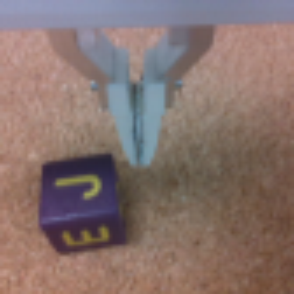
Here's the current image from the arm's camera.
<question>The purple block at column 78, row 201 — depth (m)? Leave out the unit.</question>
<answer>0.163</answer>
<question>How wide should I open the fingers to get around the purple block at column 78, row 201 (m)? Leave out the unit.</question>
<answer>0.034</answer>
